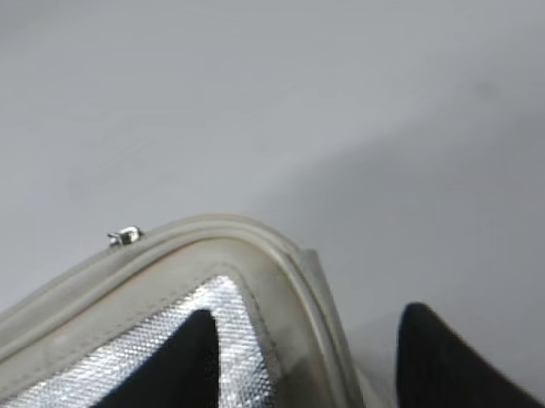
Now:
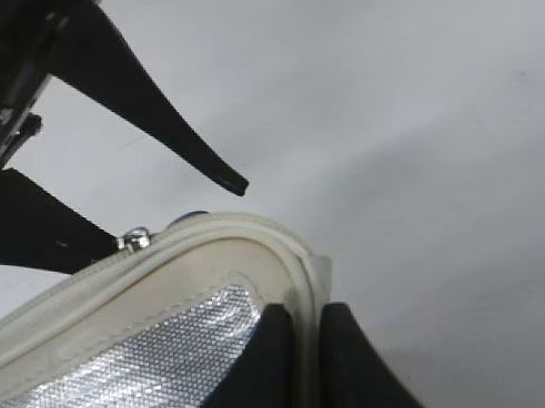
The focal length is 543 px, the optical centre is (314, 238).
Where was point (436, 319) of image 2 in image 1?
hidden
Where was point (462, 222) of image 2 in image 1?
[445, 235]
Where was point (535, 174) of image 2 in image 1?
[513, 194]
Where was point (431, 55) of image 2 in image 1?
[421, 77]
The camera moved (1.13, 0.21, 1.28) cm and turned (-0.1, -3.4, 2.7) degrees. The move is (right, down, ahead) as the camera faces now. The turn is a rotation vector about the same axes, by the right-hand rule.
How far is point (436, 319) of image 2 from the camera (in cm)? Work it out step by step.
Same point in image 1: hidden, so can't triangulate
Depth ≈ 21.9 cm
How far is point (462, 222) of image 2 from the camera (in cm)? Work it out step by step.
Same point in image 1: (445, 235)
Lens distortion: small
Without the rotation = (445, 235) rotated by (0.1, 3.4, -2.7) degrees = (479, 227)
Disparity in x = 479 − 462 = 17 px
Pixels from centre = 479 − 314 = 165 px
Depth = (focal length × move right − pixels from centre × move ahead) ÷ disparity = (543 × 1.13 − 165 × 1.28) ÷ 17 = (613.59 − 211.2) ÷ 17 = 402.39 ÷ 17 = 23.7 cm
